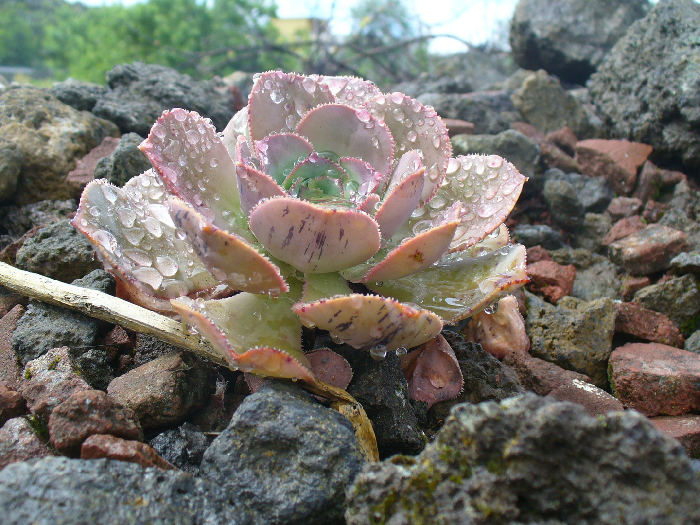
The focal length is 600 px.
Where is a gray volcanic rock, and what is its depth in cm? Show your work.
Position in the image: (157, 97)
Opposite edges: (98, 96), (233, 101)
Span in the image = sqrt((233 - 98)^2 + (101 - 96)^2) = 135 px
True span ≈ 6.0 cm
Depth = focal length * true span / span in the image = 600 * 6.0 / 135 = 26.7 cm
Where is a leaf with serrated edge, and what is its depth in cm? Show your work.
Position in the image: (460, 282)
Opposite edges: (370, 289), (524, 270)
Span in the image = sqrt((524 - 370)^2 + (289 - 270)^2) = 155 px
True span ≈ 4.1 cm
Depth = focal length * true span / span in the image = 600 * 4.1 / 155 = 15.9 cm
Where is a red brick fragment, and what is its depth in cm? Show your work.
Position in the image: (122, 451)
Opposite edges: (82, 443), (176, 467)
Span in the image = sqrt((176 - 82)^2 + (467 - 443)^2) = 97 px
True span ≈ 1.9 cm
Depth = focal length * true span / span in the image = 600 * 1.9 / 97 = 11.8 cm
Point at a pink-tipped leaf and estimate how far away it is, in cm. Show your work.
Position in the image: (371, 321)
Opposite edges: (292, 308), (440, 329)
Span in the image = sqrt((440 - 292)^2 + (329 - 308)^2) = 149 px
True span ≈ 3.2 cm
Depth = focal length * true span / span in the image = 600 * 3.2 / 149 = 12.9 cm
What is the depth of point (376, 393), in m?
0.145
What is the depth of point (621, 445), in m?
0.101
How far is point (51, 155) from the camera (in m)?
0.219
